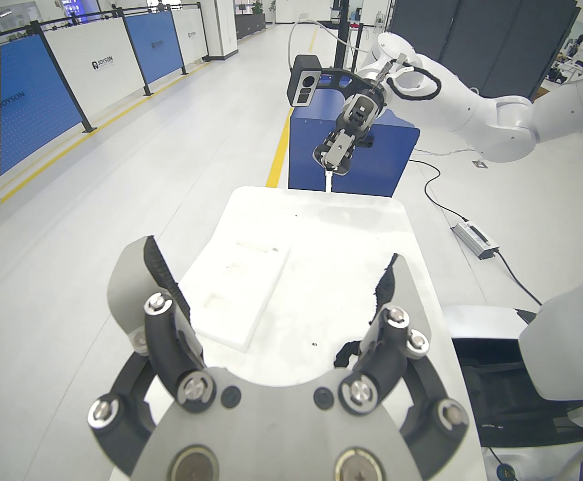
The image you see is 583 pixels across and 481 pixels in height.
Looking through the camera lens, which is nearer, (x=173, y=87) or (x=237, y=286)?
(x=237, y=286)

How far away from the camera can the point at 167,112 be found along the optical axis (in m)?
3.01

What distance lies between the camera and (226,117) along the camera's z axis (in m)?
2.84

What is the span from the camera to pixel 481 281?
122.0 centimetres

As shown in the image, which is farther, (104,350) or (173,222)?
(173,222)

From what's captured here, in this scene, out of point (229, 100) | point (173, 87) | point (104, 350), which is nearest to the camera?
point (104, 350)

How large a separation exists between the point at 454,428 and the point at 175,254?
1.50 meters

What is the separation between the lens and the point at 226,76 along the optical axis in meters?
4.23

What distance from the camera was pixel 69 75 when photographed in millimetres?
2271

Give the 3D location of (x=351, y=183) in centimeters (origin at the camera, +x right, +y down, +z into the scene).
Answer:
(27.3, -22.9, 81.4)

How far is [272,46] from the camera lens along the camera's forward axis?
5.45 m

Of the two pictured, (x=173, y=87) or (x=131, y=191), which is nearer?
(x=131, y=191)

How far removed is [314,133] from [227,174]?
1.40m

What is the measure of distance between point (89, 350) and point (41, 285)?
0.62 m

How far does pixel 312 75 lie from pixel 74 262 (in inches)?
68.36

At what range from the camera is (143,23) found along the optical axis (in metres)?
3.13

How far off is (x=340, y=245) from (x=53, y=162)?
3192 millimetres

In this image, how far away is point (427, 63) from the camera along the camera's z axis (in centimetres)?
35.3

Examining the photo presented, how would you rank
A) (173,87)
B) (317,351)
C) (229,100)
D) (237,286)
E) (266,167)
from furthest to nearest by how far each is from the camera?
1. (173,87)
2. (229,100)
3. (266,167)
4. (237,286)
5. (317,351)

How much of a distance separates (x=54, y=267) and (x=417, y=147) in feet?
10.98

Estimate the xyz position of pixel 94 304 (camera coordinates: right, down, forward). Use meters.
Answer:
(-1.003, 0.331, 1.139)

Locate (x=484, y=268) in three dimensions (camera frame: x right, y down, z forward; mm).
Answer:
(1274, 148, 1286)

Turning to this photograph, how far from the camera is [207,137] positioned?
8.042 ft
